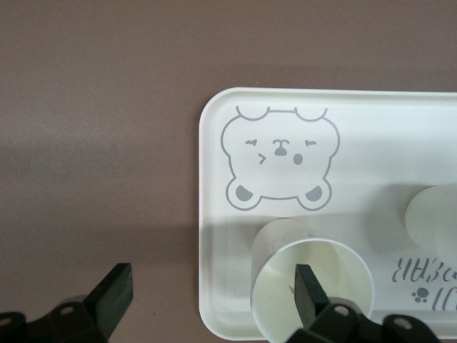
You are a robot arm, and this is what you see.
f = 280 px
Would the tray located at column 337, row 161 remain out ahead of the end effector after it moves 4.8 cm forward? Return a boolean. true
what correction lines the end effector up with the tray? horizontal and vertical right: 10.4 cm and up: 6.7 cm
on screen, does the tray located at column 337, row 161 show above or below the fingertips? above
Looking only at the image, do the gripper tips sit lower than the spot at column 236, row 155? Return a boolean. true
